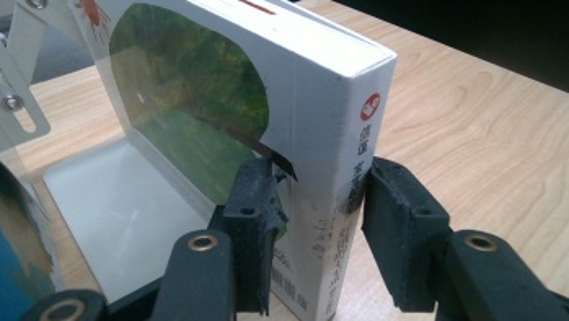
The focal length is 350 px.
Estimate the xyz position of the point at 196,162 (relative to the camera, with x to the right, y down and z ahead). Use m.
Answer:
(-0.042, 0.001, 0.170)

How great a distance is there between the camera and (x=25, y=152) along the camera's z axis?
23.8 centimetres

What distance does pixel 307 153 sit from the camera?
86mm

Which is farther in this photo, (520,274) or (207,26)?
(207,26)

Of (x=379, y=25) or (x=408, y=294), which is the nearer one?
(x=408, y=294)

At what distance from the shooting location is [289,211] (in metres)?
0.107

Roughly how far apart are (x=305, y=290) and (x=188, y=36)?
99 millimetres

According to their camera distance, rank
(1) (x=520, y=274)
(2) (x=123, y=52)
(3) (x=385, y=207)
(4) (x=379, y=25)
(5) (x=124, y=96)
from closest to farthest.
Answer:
(1) (x=520, y=274) < (3) (x=385, y=207) < (2) (x=123, y=52) < (5) (x=124, y=96) < (4) (x=379, y=25)

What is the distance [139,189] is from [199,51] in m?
0.139

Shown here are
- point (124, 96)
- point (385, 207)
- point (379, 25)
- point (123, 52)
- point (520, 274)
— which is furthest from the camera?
point (379, 25)

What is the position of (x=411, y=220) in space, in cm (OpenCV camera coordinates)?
(2.7, 1.3, 7.4)

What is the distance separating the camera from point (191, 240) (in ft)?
0.224

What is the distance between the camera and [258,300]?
0.077 meters

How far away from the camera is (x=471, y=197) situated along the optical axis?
0.221m

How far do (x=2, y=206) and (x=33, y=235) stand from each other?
1.10 inches

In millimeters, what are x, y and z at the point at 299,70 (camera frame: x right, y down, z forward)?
(3, -19, 75)

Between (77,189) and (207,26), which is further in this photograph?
(77,189)

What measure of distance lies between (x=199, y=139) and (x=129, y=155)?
0.108 m

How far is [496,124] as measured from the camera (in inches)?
10.96

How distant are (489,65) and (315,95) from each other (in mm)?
342

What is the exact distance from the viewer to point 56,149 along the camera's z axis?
0.793 ft

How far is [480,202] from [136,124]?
21.6 centimetres

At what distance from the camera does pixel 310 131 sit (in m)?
0.082
